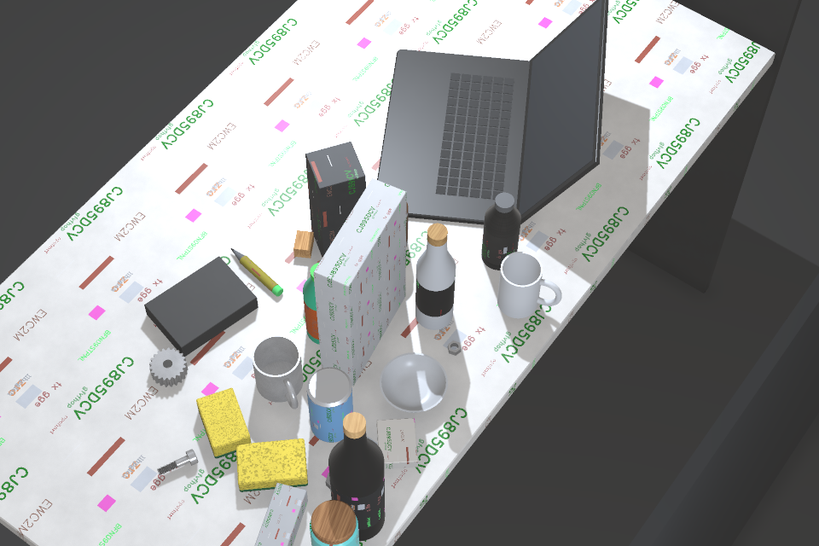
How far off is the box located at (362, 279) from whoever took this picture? 2.14 metres
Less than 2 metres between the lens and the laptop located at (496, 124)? no
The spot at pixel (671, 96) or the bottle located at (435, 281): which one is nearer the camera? the bottle located at (435, 281)
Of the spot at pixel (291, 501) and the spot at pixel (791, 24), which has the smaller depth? the spot at pixel (291, 501)
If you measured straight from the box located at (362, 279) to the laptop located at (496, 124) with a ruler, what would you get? 0.57 metres
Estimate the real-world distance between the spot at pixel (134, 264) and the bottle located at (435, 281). 0.52 metres
